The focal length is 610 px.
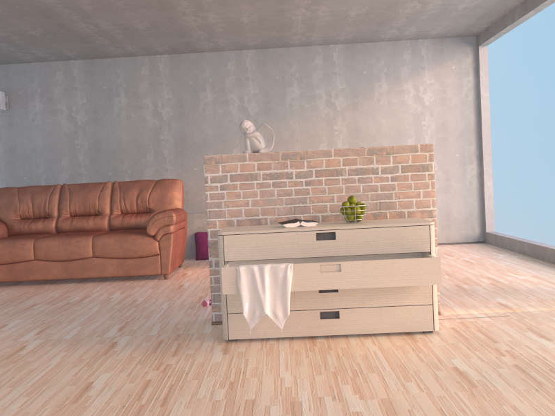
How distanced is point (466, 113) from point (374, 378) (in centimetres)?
539

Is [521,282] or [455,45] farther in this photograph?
[455,45]

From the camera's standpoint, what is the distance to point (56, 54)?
23.1 ft

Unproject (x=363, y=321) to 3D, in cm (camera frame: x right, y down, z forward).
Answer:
(47, 62, 337)

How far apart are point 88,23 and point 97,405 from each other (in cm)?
430

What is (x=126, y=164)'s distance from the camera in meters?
7.43

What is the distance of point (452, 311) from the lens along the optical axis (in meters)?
3.91

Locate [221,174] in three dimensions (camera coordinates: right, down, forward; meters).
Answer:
(-0.35, -0.21, 3.79)

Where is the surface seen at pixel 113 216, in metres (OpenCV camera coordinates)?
(-1.72, 0.09, 6.36)

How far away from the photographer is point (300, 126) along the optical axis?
7410mm

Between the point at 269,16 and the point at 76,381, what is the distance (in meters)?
4.19

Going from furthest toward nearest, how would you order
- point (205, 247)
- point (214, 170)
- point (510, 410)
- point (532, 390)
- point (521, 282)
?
point (205, 247), point (521, 282), point (214, 170), point (532, 390), point (510, 410)

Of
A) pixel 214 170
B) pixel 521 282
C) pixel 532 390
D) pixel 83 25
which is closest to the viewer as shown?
pixel 532 390

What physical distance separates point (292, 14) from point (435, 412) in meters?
4.50

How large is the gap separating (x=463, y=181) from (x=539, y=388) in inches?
205

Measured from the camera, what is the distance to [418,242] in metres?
3.35

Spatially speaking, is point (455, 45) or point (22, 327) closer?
point (22, 327)

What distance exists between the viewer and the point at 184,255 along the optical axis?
658 centimetres

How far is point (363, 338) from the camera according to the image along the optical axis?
3339 mm

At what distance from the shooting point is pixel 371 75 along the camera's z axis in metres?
7.38

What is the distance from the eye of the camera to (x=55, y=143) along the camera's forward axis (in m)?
7.42

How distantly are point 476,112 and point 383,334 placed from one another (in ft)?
15.6

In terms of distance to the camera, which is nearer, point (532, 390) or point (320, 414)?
point (320, 414)
